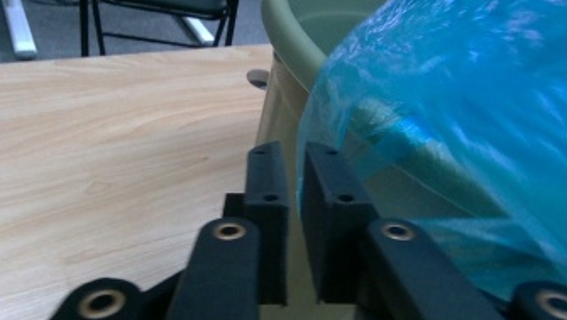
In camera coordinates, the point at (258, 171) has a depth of 0.094 m.
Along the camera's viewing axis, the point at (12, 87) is 0.339 m out.
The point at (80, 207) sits 0.272 m from the camera.
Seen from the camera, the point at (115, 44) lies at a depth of 1.482 m.
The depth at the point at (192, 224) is 0.292 m.
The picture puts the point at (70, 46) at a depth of 1.403 m.
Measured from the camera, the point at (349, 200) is 0.082 m away.
